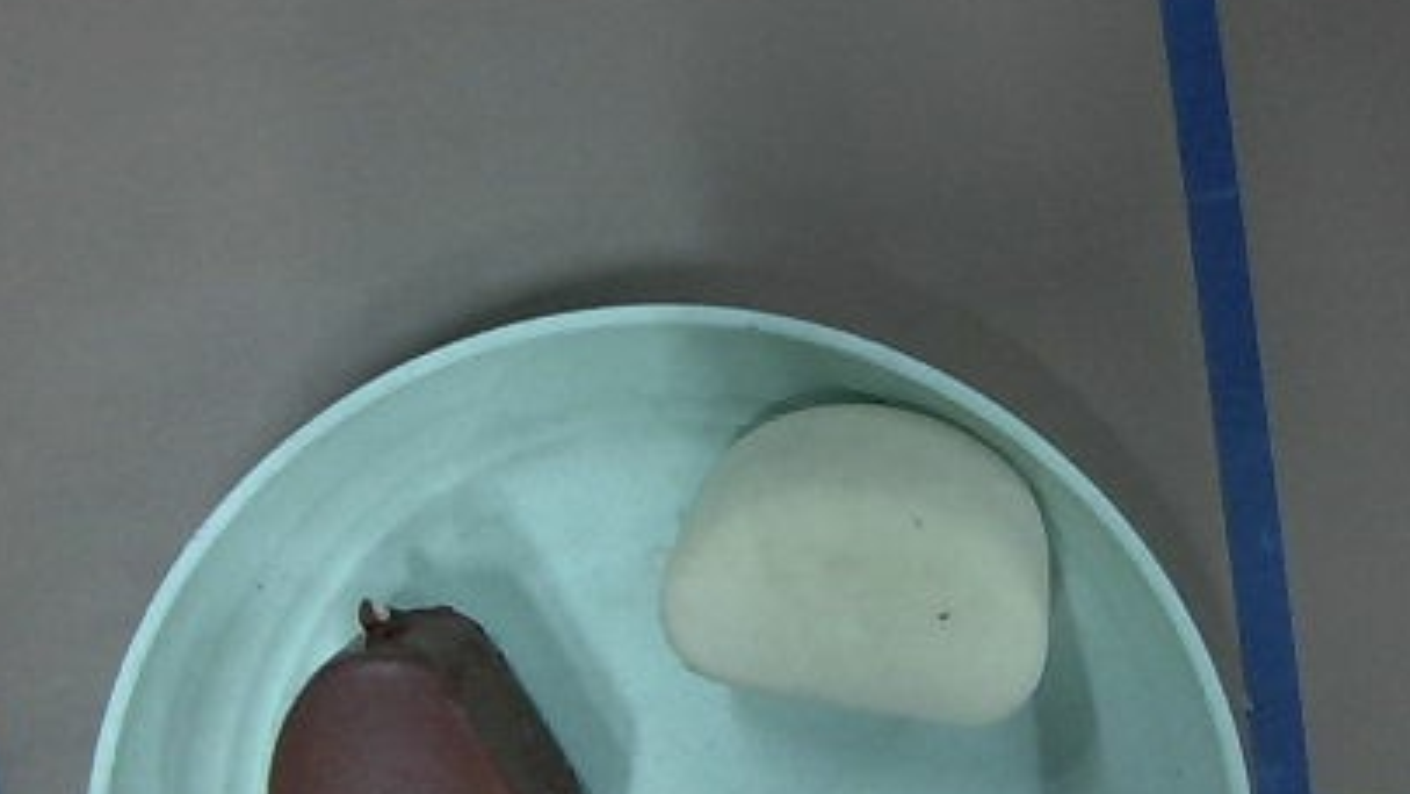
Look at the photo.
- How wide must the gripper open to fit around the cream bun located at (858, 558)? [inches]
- 2.3 inches
